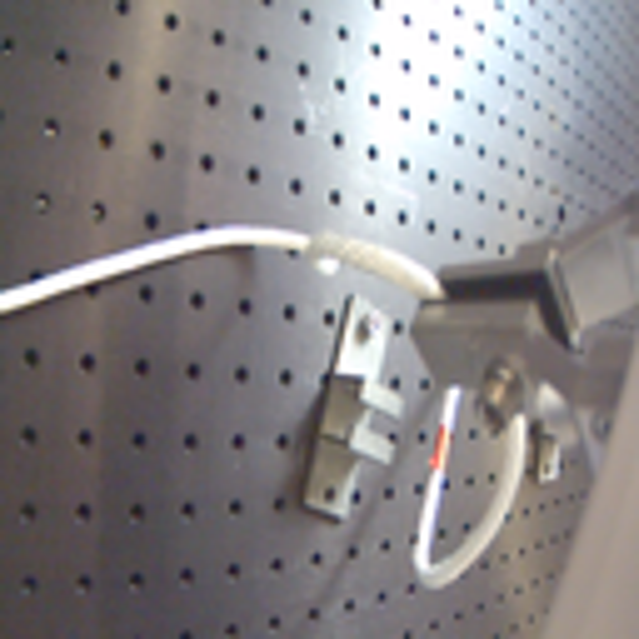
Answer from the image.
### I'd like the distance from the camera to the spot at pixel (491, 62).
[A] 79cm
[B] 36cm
[B]

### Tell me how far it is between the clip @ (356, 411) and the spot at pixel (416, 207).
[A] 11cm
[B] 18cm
[A]

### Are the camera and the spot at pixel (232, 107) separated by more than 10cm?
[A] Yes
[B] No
[A]

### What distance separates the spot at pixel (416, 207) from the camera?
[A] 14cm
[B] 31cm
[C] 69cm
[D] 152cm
[B]

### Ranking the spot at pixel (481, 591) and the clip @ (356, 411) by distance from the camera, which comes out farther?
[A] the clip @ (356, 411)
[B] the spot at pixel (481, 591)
[B]

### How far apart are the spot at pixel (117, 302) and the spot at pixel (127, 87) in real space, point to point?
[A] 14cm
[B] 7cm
[B]

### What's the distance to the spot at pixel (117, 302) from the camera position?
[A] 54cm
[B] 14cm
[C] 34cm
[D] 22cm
[D]

